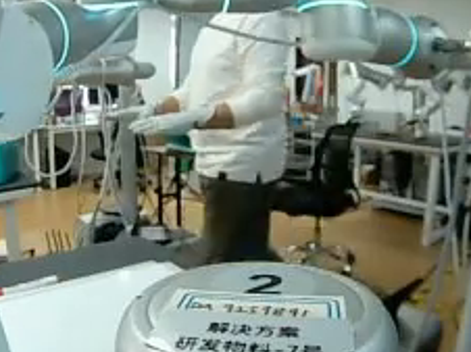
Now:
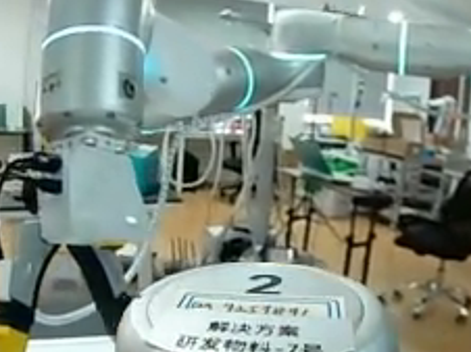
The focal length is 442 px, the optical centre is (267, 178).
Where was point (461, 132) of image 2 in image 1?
[330, 99]
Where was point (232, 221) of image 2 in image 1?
[100, 206]
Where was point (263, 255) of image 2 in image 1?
[136, 234]
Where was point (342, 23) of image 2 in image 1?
out of view
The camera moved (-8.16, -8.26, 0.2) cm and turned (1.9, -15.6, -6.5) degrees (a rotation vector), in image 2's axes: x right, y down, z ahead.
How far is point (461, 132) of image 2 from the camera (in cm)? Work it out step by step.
Match in image 1: (330, 99)
Lens distortion: too large to triangulate
Depth by eye ~ 486.6 cm
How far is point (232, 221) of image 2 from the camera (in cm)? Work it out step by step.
Match in image 1: (100, 206)
Lens distortion: too large to triangulate
Depth by eye ~ 266.7 cm
